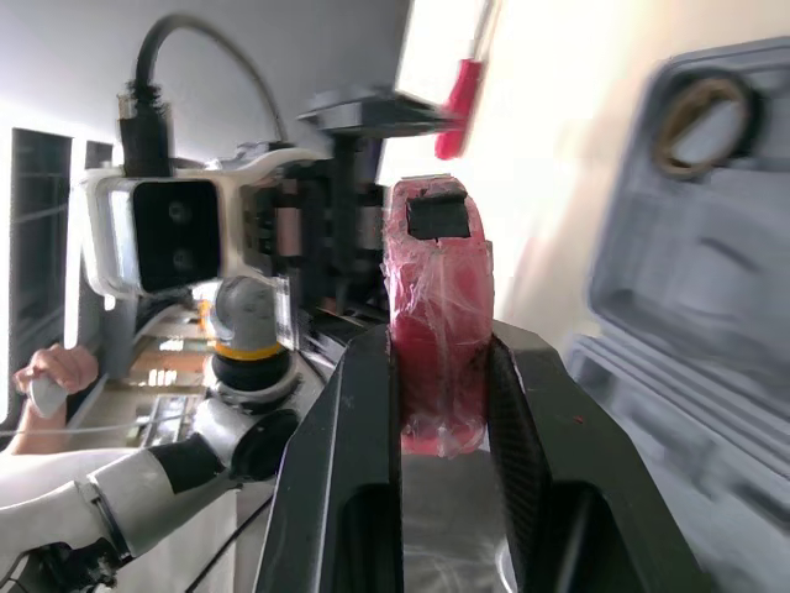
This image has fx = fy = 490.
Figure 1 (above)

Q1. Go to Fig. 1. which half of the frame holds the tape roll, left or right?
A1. right

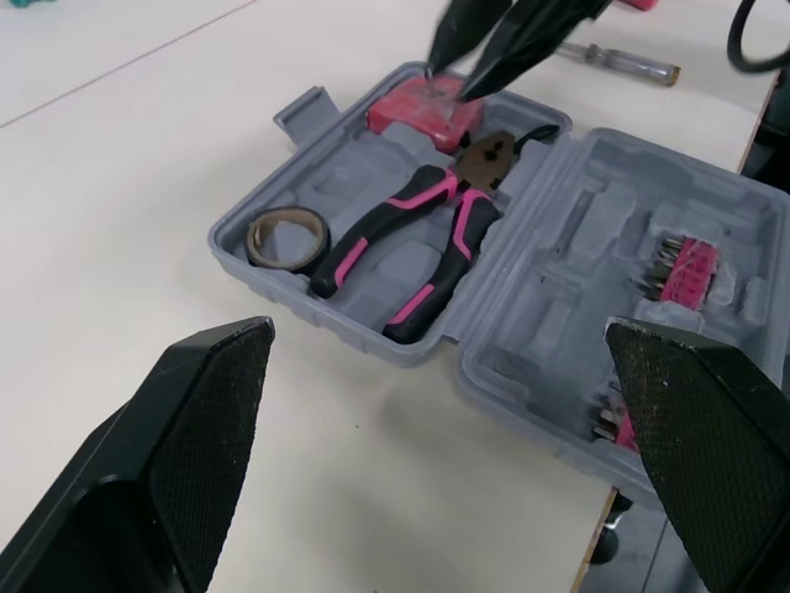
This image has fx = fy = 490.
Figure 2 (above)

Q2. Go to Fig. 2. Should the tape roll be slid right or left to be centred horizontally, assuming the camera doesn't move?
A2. right

